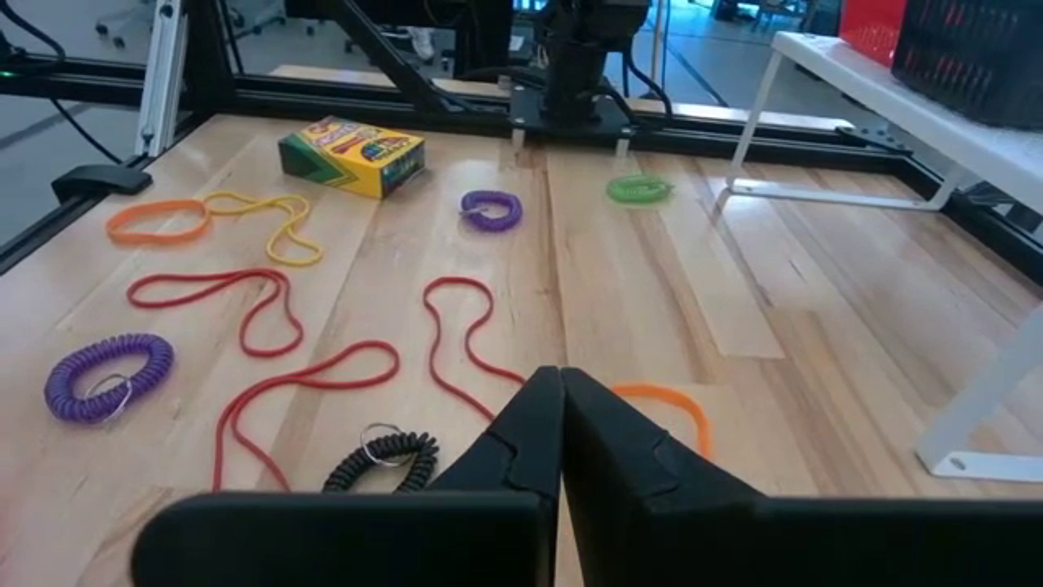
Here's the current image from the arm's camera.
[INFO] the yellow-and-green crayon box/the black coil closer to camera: The black coil.
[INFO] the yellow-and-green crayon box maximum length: 11.2 cm.
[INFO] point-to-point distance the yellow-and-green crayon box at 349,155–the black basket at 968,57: 40.3 cm.
